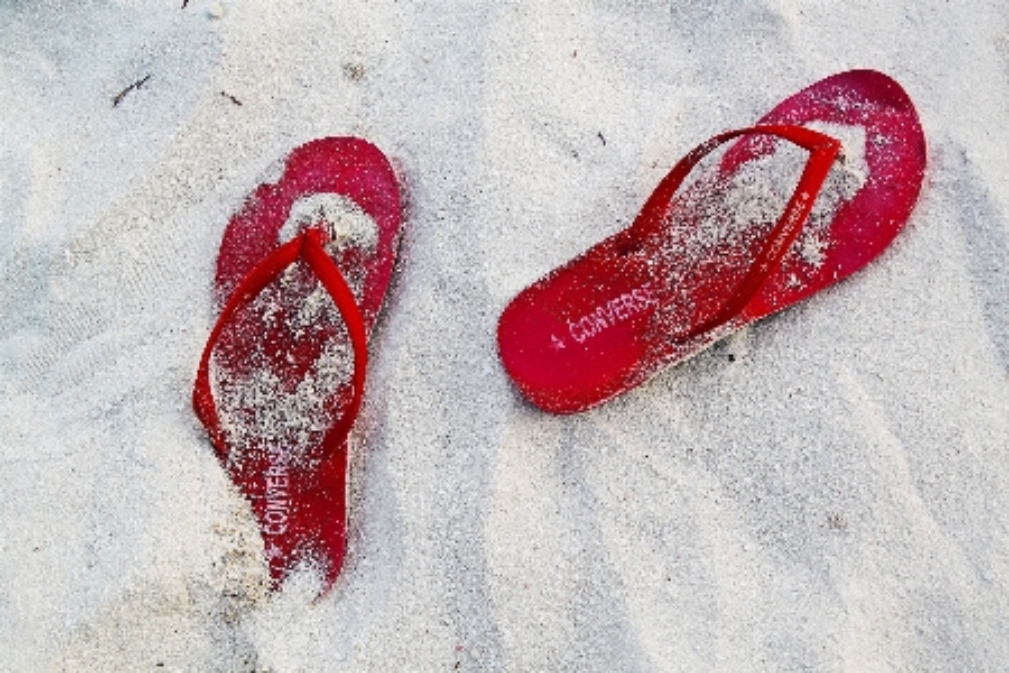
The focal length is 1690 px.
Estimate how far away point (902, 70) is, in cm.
92.2
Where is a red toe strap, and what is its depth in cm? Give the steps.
Position in the image: (250, 292)
Endpoints: (223, 458), (324, 234)
Apparent size = √((324 − 223)² + (458 − 234)²) = 246 px
Actual size ≈ 12.1 cm
Depth = focal length × actual size ÷ apparent size = 1690 × 12.1 ÷ 246 = 83.1 cm
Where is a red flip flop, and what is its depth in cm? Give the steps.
Position in the image: (301, 344)
Endpoints: (274, 586), (328, 137)
Apparent size = √((328 − 274)² + (586 − 137)²) = 452 px
Actual size ≈ 24.2 cm
Depth = focal length × actual size ÷ apparent size = 1690 × 24.2 ÷ 452 = 90.5 cm
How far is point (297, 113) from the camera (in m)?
0.952
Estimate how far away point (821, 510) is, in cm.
84.6
